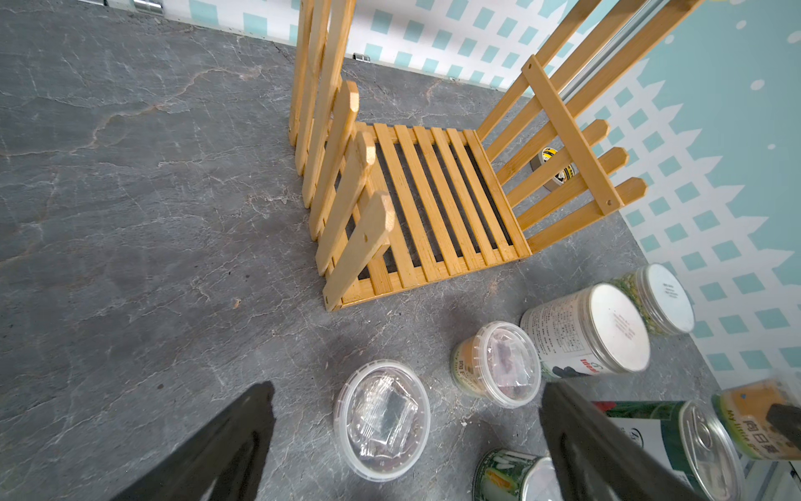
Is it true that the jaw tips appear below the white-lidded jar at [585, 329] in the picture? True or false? True
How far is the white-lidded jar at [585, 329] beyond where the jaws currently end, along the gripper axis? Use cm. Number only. 14.8
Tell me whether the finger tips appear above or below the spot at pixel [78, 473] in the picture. Above
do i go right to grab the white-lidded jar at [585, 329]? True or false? True
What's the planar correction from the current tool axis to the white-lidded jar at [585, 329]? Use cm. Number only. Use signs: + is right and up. [17.9, -10.9]
